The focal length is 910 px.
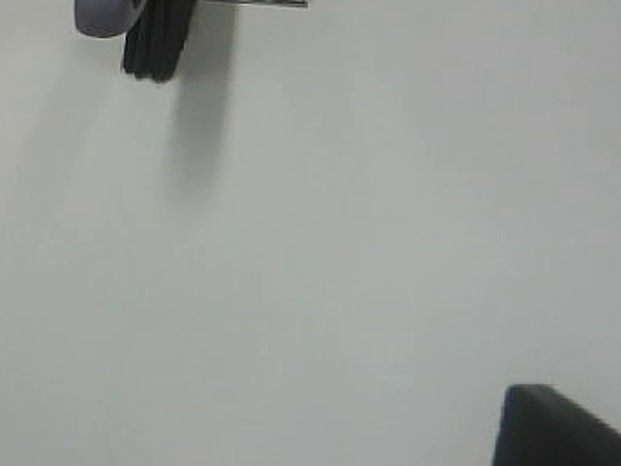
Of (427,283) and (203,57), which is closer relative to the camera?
(427,283)

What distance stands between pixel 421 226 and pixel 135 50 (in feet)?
0.693

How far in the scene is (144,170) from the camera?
20.17 inches

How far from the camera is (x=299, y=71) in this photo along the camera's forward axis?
58.9 centimetres

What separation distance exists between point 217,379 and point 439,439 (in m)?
0.102

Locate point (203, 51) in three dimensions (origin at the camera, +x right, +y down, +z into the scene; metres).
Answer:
(-0.070, -0.119, 0.593)

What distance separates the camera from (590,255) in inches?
19.75

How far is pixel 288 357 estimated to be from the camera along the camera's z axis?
0.435 metres

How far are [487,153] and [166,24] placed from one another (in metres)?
0.210

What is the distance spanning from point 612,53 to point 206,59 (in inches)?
10.59

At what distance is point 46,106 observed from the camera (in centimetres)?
54.2

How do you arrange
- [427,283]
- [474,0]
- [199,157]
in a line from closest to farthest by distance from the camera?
1. [427,283]
2. [199,157]
3. [474,0]

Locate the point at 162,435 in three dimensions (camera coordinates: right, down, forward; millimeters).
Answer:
(-65, 90, 400)

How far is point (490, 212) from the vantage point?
0.517 meters

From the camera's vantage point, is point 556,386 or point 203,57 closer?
point 556,386

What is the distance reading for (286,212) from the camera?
0.501 meters

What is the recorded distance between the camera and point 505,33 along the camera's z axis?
25.07 inches

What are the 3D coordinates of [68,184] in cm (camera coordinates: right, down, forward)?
(-13.5, -2.7, 49.8)

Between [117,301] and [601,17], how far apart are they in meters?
0.407

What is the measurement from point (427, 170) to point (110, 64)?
8.34 inches

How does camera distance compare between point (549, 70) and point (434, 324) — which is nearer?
point (434, 324)

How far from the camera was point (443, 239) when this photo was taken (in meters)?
0.499

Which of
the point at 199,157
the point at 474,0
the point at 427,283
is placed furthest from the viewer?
the point at 474,0
